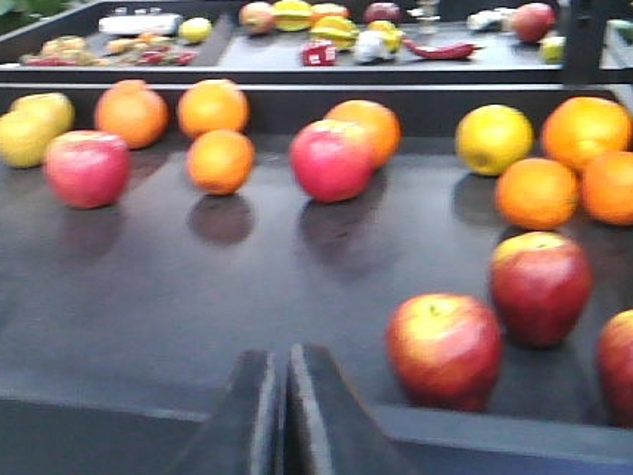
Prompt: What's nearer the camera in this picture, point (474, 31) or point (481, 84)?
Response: point (481, 84)

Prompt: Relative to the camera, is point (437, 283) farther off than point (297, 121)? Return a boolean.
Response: false

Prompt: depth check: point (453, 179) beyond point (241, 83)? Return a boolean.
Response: false

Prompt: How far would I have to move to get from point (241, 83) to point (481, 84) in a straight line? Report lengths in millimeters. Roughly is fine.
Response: about 377 millimeters

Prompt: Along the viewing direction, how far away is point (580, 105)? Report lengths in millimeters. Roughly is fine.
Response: about 868 millimeters

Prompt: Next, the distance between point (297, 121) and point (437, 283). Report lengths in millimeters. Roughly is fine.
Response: about 476 millimeters

